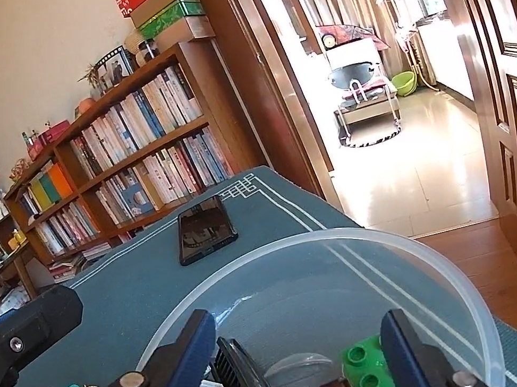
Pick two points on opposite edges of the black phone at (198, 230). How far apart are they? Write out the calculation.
True size: about 7.4 cm
Edges: (179, 240), (228, 216)
Size in pixels = sqrt((228 - 179)^2 + (240 - 216)^2) = 55 px
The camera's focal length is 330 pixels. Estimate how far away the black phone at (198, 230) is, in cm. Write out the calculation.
Depth = focal length * true size / size in pixels = 330 * 7.4 / 55 = 44.4 cm
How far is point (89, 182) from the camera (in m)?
1.240
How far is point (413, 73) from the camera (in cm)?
374.1
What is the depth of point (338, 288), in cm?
23.5
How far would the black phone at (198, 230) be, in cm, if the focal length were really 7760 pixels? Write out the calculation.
Depth = focal length * true size / size in pixels = 7760 * 7.4 / 55 = 1044.1 cm
